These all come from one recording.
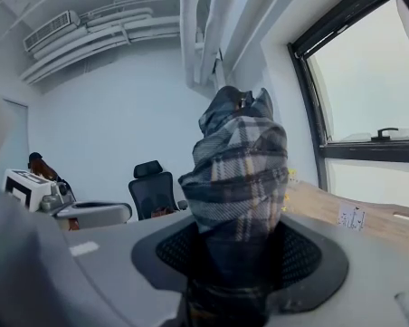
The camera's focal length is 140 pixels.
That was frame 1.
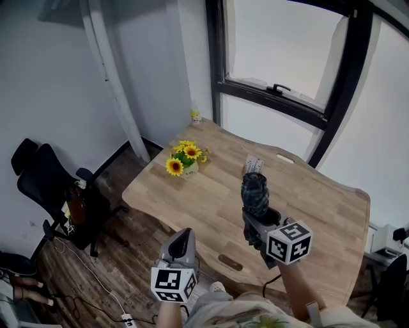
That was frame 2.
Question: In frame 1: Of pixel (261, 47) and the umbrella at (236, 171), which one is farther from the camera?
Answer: pixel (261, 47)

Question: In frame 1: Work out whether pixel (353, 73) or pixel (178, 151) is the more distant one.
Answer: pixel (178, 151)

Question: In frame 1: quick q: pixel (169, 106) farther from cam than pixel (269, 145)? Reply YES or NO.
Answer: YES

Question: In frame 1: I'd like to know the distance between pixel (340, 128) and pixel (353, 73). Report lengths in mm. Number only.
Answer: 379

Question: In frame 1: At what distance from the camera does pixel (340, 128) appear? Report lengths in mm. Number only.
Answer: 599

